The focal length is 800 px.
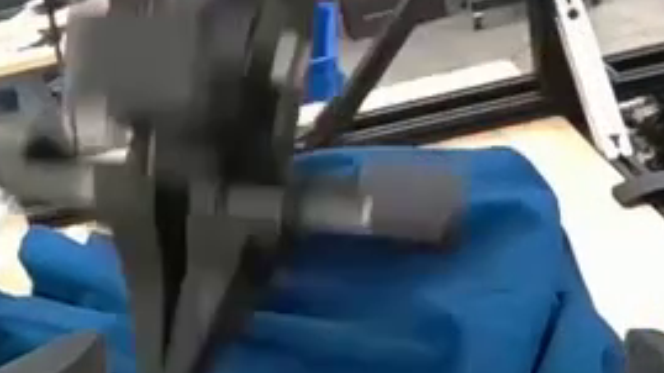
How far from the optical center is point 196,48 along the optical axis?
0.214m

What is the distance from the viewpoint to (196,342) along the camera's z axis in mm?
237

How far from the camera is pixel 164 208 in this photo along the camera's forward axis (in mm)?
243

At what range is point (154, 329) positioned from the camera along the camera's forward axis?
0.238 metres

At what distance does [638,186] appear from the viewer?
1.885 feet

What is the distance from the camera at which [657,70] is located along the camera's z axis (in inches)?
28.57

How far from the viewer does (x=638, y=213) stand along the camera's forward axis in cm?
55.5

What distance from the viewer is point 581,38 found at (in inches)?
26.78

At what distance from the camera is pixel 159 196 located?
0.798 ft
